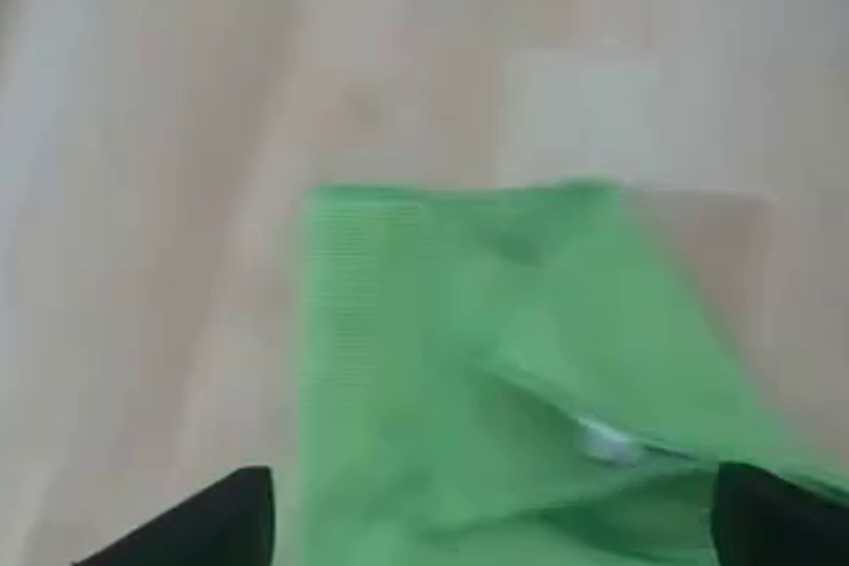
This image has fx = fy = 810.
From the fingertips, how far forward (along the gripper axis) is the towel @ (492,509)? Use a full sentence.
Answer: The remaining forward travel before the fingers are even with the towel @ (492,509) is 4.9 inches.
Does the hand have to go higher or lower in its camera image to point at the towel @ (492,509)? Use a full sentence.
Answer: To be aimed dead at the towel @ (492,509), I should move in my camera view down.
